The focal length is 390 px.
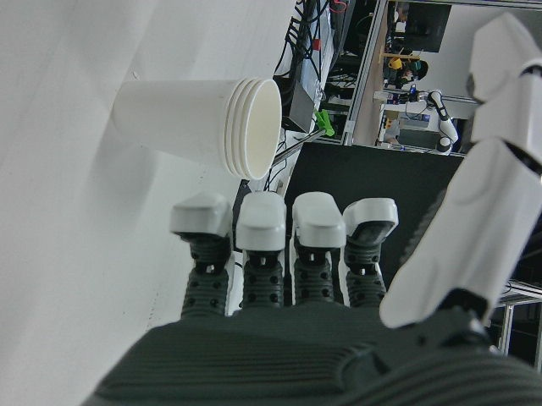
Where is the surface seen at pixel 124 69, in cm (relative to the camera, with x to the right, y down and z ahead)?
(-12.2, -11.3, 32.4)

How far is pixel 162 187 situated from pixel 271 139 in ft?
0.457

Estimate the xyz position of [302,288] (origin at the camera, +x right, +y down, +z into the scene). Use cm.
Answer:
(1.3, 3.6, 17.1)

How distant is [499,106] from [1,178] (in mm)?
267

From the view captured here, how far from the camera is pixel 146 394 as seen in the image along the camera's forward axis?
0.246ft

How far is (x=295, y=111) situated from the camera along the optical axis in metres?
0.857

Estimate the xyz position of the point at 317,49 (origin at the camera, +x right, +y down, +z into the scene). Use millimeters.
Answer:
(115, -398, 999)

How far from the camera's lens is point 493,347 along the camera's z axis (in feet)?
0.223

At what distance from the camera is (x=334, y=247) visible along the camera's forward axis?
0.516ft

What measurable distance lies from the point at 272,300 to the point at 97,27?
24.8 centimetres

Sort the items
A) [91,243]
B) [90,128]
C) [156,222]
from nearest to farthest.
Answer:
1. [90,128]
2. [91,243]
3. [156,222]

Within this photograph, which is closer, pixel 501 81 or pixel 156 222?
pixel 501 81

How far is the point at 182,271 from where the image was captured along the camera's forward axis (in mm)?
490

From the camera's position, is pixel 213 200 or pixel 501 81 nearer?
pixel 501 81

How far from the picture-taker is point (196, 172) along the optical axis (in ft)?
1.556

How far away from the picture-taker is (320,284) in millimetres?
167

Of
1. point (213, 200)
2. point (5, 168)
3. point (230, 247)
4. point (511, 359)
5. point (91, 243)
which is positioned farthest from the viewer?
point (91, 243)

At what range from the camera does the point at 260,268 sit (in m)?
0.163

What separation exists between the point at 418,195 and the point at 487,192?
26.25 inches

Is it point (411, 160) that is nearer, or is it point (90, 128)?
point (90, 128)

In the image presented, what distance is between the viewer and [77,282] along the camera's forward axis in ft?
1.058

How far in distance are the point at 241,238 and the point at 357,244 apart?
55 mm

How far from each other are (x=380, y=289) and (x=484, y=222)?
9.9 cm
